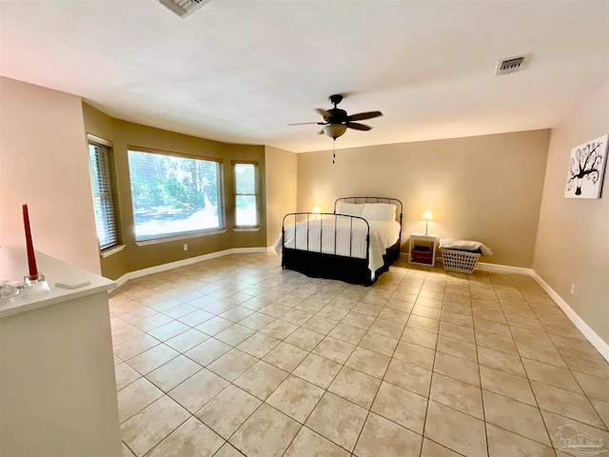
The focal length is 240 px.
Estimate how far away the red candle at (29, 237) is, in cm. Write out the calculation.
Edge pixels: (26, 204), (34, 280)
Actual size ≈ 31.9 cm
Size in the image = √((34 − 26)² + (280 − 204)²) = 76 px
Depth = focal length × actual size / size in the image = 240 × 31.9 / 76 = 100.7 cm
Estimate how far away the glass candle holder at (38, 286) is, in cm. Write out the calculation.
Edge pixels: (23, 289), (48, 284)
Actual size ≈ 10.6 cm
Size in the image = √((48 − 23)² + (289 − 284)²) = 25 px
Depth = focal length × actual size / size in the image = 240 × 10.6 / 25 = 101.8 cm
